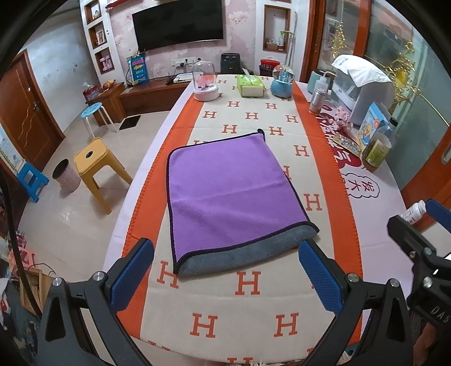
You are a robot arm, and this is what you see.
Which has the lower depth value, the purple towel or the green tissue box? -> The purple towel.
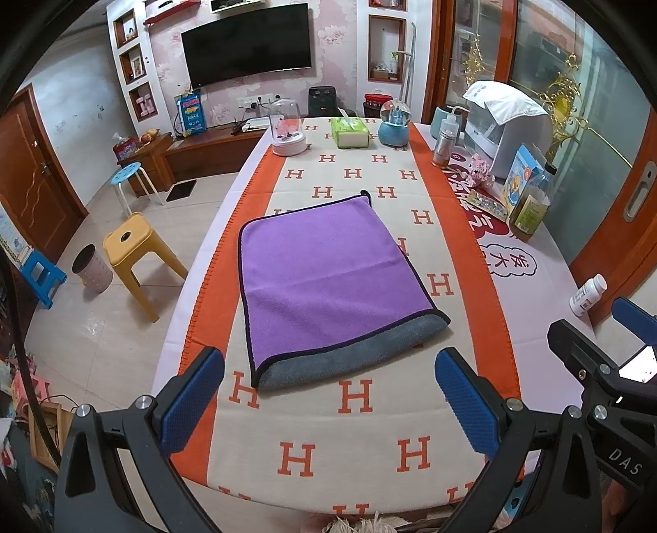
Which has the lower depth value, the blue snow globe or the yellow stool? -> The blue snow globe.
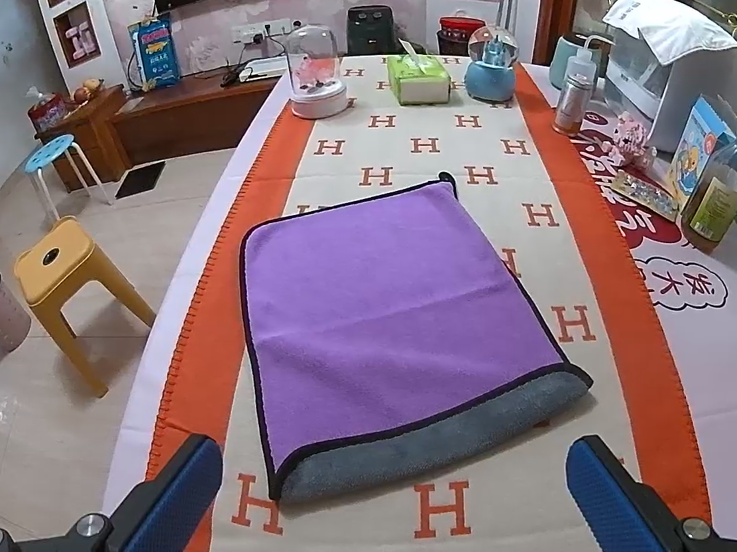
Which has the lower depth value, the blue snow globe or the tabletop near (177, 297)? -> The tabletop.
